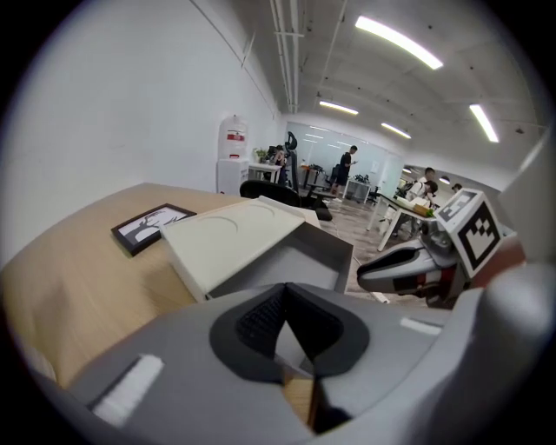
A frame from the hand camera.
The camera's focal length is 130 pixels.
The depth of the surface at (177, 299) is 142 millimeters.
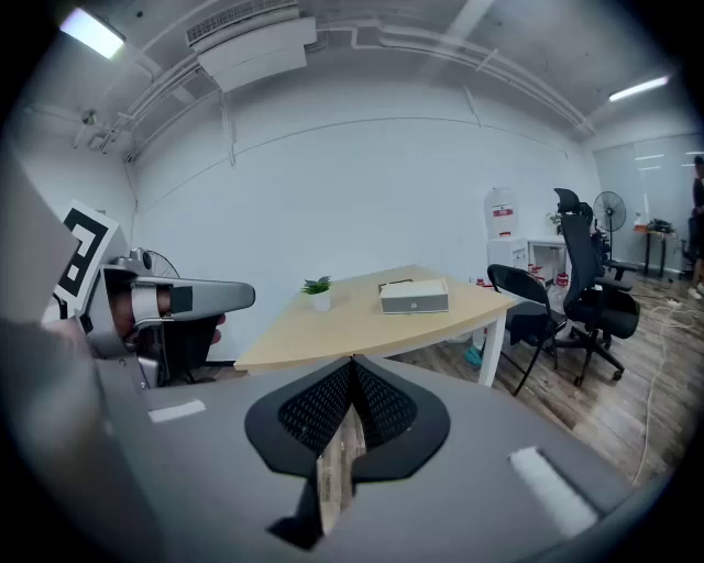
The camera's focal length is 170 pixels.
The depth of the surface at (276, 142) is 1154 millimeters.
